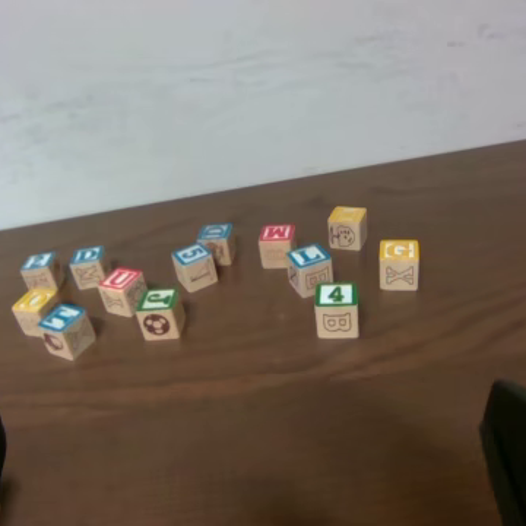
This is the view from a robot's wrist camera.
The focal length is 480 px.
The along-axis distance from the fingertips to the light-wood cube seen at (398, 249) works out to 0.282 m.
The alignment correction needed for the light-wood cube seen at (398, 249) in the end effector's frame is 0.132 m to the right and 0.079 m down.
